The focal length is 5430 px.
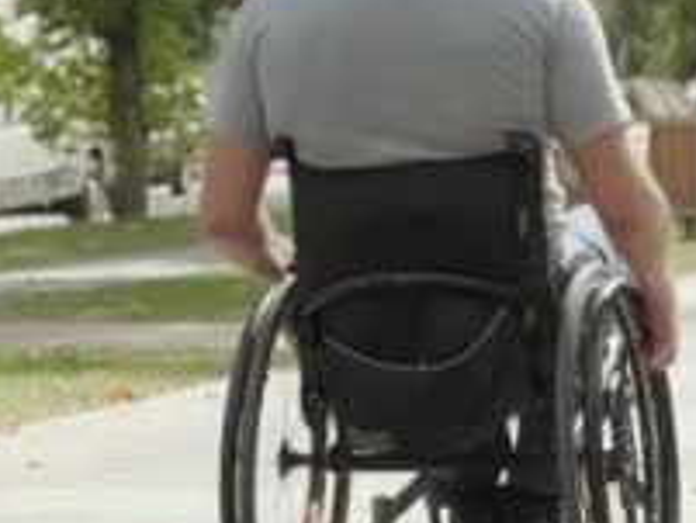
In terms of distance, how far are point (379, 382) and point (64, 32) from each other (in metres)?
35.5

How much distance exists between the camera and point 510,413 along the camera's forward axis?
34.7 feet

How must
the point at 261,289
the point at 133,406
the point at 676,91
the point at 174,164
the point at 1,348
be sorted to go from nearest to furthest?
the point at 133,406 < the point at 1,348 < the point at 261,289 < the point at 676,91 < the point at 174,164

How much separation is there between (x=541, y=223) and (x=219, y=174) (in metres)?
0.70

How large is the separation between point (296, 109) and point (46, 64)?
3524 centimetres

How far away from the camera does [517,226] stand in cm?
1054

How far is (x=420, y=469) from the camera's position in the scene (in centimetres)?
1066

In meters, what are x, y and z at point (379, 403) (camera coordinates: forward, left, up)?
(10.50, -0.06, -0.27)

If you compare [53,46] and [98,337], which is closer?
[98,337]

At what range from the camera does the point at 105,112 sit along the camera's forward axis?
46515 millimetres

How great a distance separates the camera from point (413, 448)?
1057 cm

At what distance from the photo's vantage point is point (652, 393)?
35.8ft

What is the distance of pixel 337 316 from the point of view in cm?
1056

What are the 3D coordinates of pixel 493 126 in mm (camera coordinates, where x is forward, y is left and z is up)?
(10536, -282, 262)

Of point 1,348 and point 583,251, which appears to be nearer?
point 583,251

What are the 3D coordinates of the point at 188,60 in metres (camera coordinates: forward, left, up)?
(46.65, 1.37, 1.73)

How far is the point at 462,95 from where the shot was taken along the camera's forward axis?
10.5 metres

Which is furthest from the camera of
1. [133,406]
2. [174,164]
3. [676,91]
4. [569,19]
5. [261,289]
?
[174,164]

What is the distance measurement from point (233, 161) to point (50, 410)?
24.5 feet

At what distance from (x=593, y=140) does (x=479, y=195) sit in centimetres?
26

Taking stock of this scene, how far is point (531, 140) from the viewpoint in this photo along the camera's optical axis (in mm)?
10553

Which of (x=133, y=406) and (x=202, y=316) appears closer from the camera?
(x=133, y=406)

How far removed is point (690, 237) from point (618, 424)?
24.7 metres
